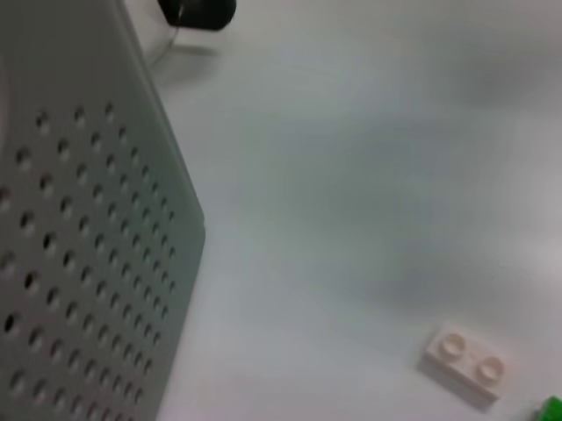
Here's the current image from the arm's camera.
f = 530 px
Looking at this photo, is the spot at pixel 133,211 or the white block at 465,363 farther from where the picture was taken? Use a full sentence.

Between the spot at pixel 133,211 and the white block at 465,363, the one lying at greater depth is the white block at 465,363.

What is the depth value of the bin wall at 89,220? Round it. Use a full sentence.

The depth of the bin wall at 89,220 is 14 centimeters.

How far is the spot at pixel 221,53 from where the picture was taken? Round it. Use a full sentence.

The distance from the camera to the spot at pixel 221,53 is 32 centimeters.

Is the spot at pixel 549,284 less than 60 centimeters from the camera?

yes

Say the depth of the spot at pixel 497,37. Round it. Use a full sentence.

Looking through the camera, the spot at pixel 497,37 is about 31 centimeters away.

